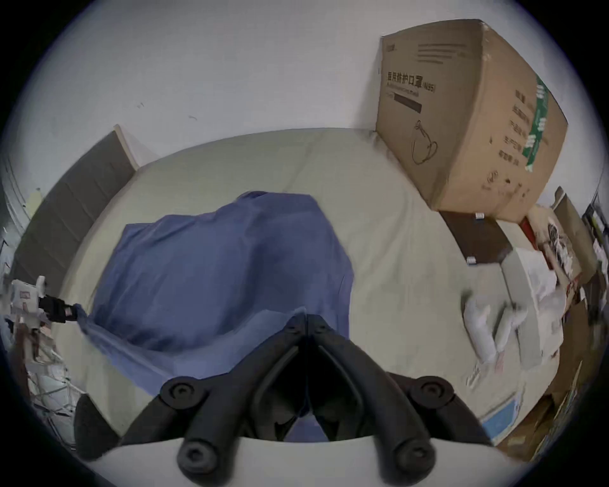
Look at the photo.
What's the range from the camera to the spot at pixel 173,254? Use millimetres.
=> Maybe 333 millimetres.
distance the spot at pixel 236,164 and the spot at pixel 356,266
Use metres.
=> Around 0.515 metres, point to point.
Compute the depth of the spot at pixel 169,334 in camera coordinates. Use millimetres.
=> 227 millimetres from the camera.
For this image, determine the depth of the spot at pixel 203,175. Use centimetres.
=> Looks like 53.6 centimetres.
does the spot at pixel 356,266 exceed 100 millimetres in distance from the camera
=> yes
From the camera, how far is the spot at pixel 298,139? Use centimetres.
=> The depth is 64.9 centimetres.
